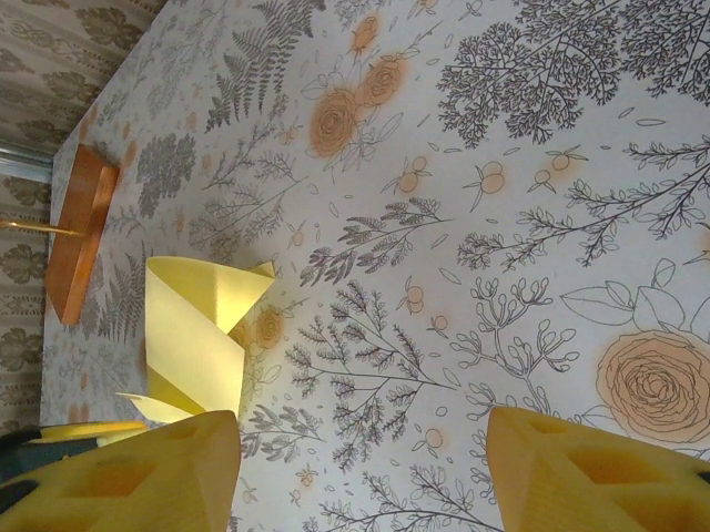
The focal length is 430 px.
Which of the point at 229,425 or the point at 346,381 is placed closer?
the point at 229,425

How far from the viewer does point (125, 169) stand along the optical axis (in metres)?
0.504

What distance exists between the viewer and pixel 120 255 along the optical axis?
0.486 metres

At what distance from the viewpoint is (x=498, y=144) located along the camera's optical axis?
20.0 centimetres

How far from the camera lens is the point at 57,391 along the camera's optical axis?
58.2cm

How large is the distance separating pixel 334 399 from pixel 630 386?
15.1 centimetres

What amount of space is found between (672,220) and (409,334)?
121mm

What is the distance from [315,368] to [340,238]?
0.262 feet

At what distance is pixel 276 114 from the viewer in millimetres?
318

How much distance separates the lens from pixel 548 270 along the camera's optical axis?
18.0 centimetres

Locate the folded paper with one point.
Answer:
(194, 333)

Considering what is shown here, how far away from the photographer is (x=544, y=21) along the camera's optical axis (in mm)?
192

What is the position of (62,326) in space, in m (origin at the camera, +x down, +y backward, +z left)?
(0.085, -0.598, 0.412)

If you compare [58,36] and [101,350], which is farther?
[58,36]

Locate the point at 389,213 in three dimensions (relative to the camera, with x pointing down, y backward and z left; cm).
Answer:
(-2.9, -23.8, -1.7)

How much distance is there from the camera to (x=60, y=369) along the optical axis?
58.2 cm

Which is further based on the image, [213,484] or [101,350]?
[101,350]

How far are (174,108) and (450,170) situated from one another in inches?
13.20
